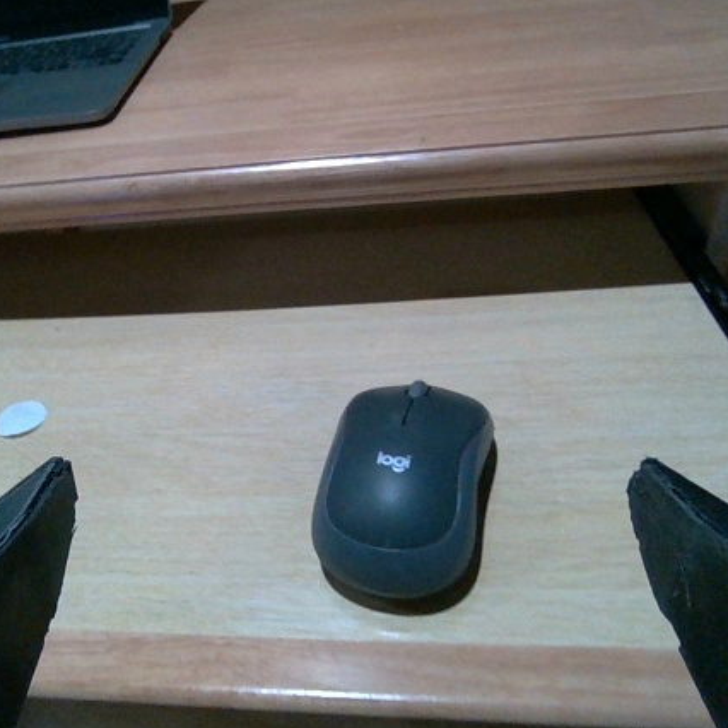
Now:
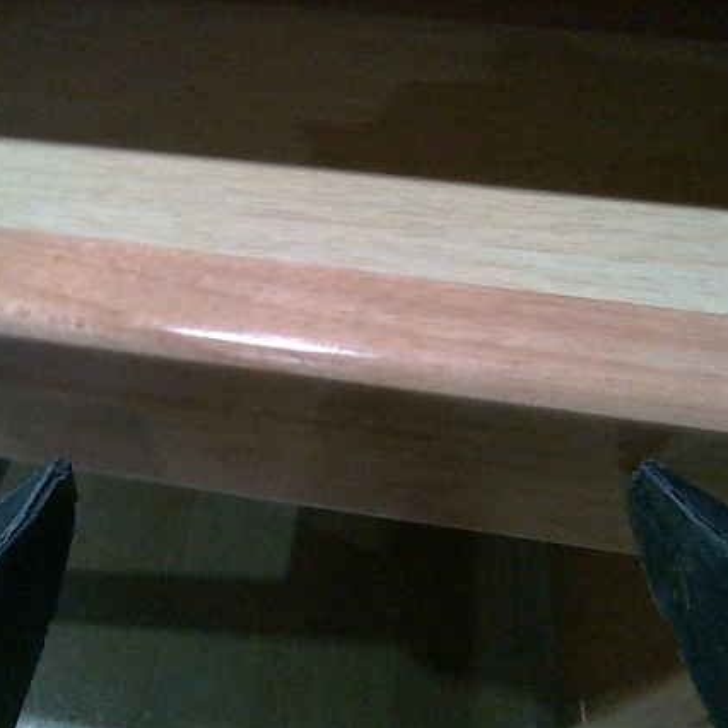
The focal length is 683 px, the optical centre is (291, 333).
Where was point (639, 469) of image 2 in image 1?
on the gripper
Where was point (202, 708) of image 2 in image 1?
out of view
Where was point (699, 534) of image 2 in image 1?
on the gripper
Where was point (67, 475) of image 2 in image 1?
on the gripper
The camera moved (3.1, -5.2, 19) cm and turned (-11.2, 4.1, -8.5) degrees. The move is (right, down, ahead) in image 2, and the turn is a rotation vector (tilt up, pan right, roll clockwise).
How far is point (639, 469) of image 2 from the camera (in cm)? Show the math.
Same point in image 1: it moves with the camera, so can't triangulate
Depth ≈ 9.9 cm
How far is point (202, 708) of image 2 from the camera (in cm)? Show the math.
Same point in image 1: out of view, so can't triangulate
Depth ≈ 69.7 cm
